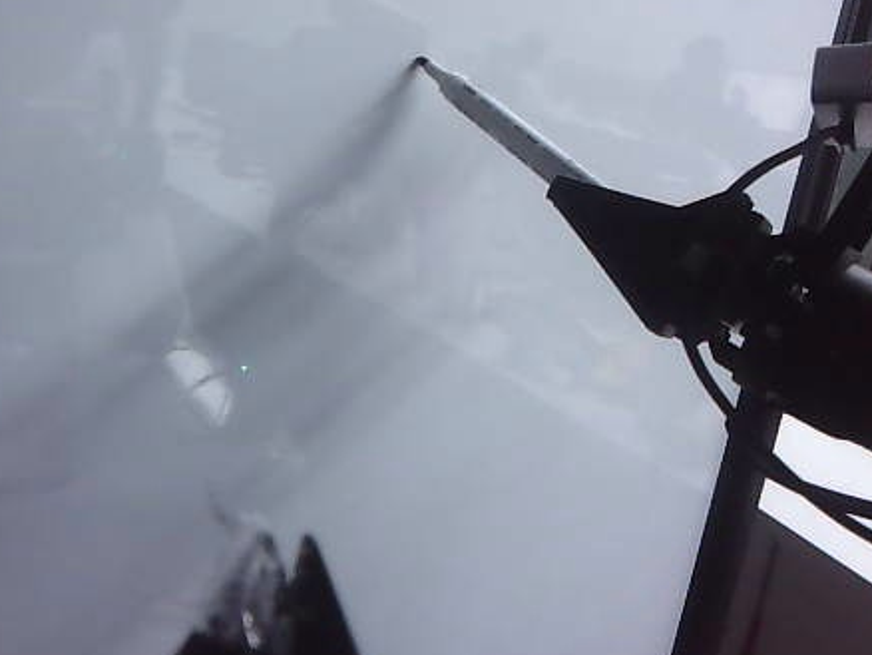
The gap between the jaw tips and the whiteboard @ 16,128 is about 27 cm.
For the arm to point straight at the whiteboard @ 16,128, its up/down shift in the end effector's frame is 5 cm down.
